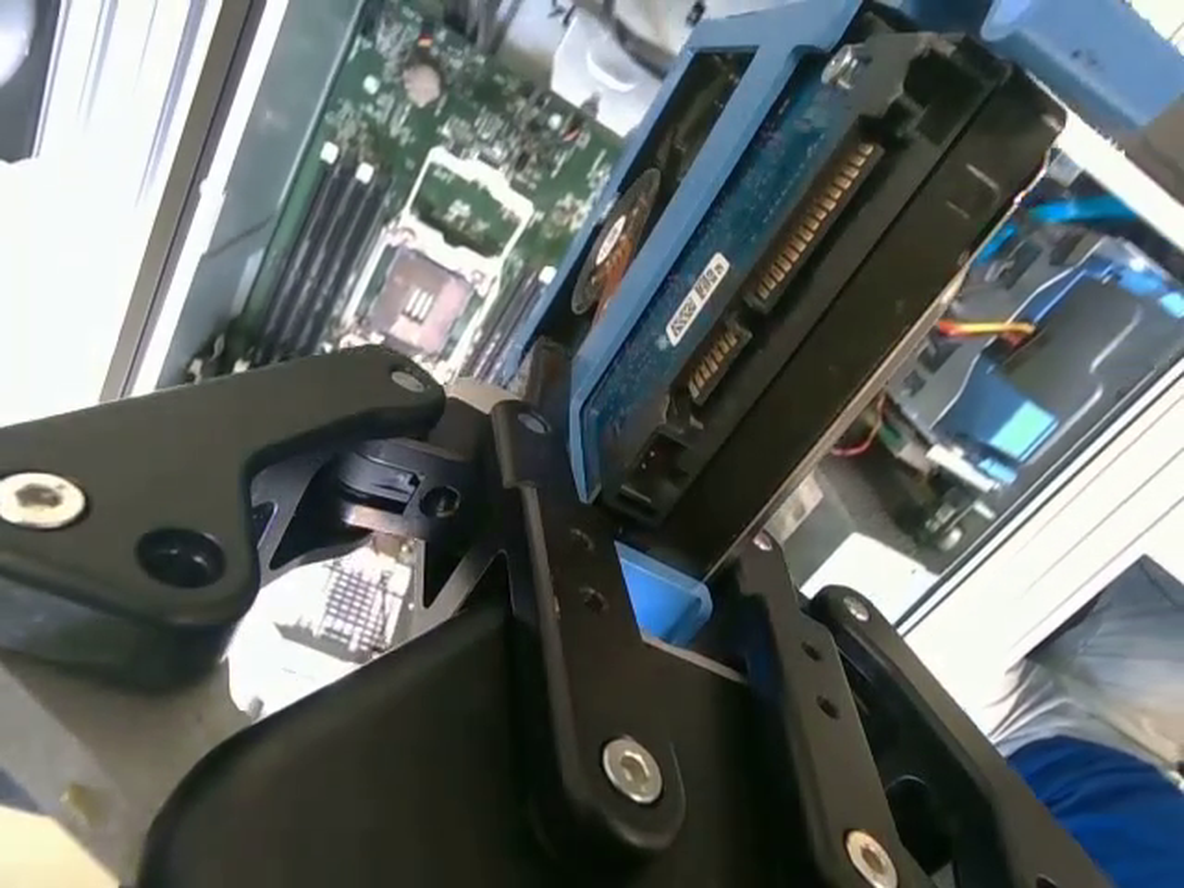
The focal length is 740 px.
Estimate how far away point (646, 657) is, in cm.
8.0
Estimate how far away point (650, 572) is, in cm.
10.7
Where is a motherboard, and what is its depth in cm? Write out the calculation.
Location: (446, 180)
Edge pixels: (296, 169), (529, 273)
Span in pixels = √((529 - 296)² + (273 - 169)²) = 255 px
Real span ≈ 14.6 cm
Distance from the camera = focal length × real span / span in pixels = 740 × 14.6 / 255 = 42.4 cm
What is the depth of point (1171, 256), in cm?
31.1
